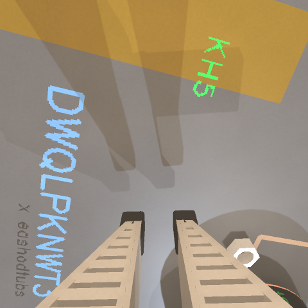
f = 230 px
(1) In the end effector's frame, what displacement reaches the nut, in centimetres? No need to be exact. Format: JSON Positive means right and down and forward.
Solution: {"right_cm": 4, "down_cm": 2, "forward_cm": 1}
